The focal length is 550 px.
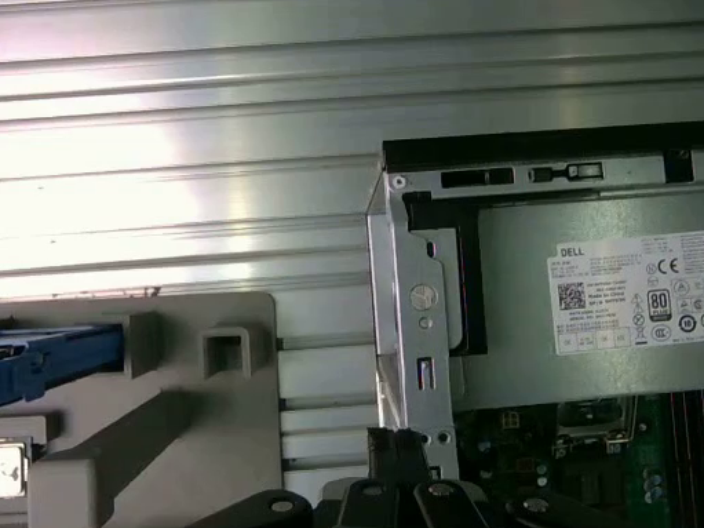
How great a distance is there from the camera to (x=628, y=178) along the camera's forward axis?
19.8 cm

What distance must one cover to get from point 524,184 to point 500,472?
0.22 m

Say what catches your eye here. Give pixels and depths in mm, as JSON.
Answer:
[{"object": "grey fixture", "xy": [163, 425], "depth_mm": 325}]

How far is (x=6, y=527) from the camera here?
1.149ft

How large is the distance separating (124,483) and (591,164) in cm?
24.6

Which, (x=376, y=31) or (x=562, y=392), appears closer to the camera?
(x=562, y=392)

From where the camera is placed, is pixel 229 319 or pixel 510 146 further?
pixel 229 319

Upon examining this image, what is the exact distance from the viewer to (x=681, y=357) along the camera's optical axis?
8.16 inches

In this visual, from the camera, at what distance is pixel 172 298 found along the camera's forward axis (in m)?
0.36

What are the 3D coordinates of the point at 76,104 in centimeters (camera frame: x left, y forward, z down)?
(18.6, 36.6, -10.8)

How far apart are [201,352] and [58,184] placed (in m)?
0.16

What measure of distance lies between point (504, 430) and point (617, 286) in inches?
6.57

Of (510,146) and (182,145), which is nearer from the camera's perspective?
(510,146)

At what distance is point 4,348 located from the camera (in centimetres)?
23.1

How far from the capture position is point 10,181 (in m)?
0.36

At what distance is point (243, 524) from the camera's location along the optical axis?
0.312 ft

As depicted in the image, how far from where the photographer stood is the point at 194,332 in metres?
0.36

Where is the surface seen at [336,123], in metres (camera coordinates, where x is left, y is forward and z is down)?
(0.010, 0.367, -0.095)
